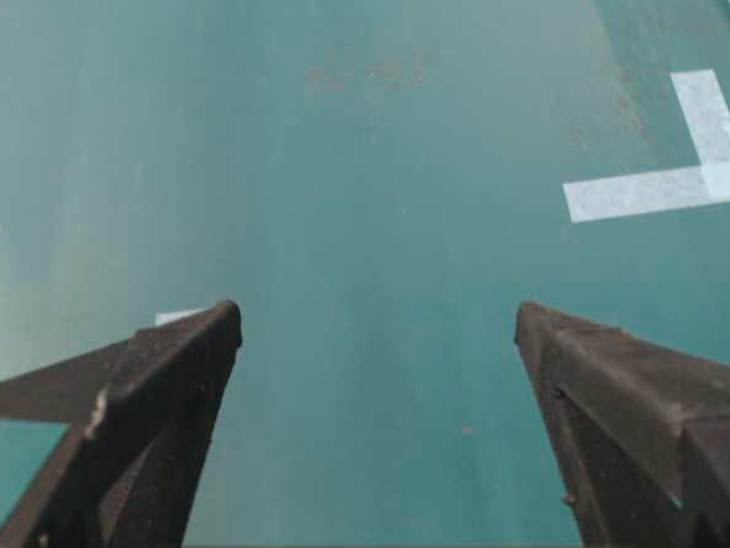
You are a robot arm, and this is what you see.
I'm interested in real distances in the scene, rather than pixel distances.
distance the point at (x=193, y=21) to the point at (x=390, y=365)	192 mm.
front-most of the point at (x=193, y=21), the point at (x=280, y=214)	The point at (x=280, y=214).
the point at (x=181, y=528) camera range	122 mm.
closer: the point at (x=183, y=409) or the point at (x=495, y=355)	The point at (x=183, y=409).
the point at (x=390, y=365) depth	274 mm.
depth of the point at (x=170, y=446)	127 mm.
